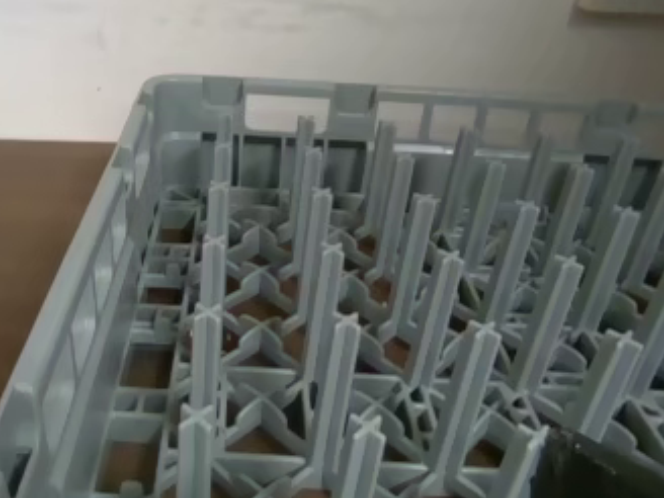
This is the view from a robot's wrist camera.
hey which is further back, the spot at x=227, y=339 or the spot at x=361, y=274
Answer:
The spot at x=361, y=274, it's more distant.
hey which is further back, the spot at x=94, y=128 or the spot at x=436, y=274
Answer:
The spot at x=94, y=128, it's more distant.
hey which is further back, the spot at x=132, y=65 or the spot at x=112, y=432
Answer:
The spot at x=132, y=65, it's more distant.
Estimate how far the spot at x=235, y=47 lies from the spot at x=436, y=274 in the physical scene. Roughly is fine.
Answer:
My estimate is 35 centimetres.
